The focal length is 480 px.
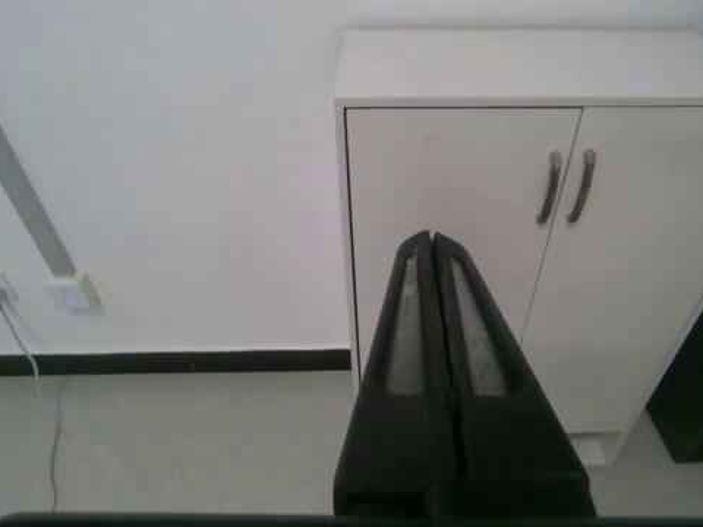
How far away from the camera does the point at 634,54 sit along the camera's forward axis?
519 millimetres

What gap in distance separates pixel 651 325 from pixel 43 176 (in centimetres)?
92.3

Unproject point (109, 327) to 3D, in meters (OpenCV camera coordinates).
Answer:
(-0.480, 0.127, 0.997)

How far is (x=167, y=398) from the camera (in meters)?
1.03

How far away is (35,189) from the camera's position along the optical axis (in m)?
0.80

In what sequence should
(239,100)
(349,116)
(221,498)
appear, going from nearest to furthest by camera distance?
(349,116) → (239,100) → (221,498)

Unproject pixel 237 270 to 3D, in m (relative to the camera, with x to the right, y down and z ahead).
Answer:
(-0.204, 0.012, 0.893)

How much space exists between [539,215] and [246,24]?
446mm

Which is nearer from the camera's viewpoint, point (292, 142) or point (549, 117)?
point (549, 117)

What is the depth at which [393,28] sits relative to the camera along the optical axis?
2.065 feet

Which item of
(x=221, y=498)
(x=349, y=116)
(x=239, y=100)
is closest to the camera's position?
(x=349, y=116)

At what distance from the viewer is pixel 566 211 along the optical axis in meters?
0.50

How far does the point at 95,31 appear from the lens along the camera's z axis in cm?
65.2

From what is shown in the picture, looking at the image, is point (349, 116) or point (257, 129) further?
point (257, 129)

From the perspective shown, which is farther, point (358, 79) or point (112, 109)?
point (112, 109)

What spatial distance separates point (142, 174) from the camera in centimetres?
77.9

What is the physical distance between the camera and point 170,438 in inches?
38.05

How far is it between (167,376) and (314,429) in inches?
13.71

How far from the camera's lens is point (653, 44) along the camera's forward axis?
0.55 metres

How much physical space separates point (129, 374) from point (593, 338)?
930 mm

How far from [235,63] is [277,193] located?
20.4cm

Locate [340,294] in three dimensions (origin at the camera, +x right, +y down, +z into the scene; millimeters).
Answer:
(-19, 60, 922)

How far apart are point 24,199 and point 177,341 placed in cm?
37.5
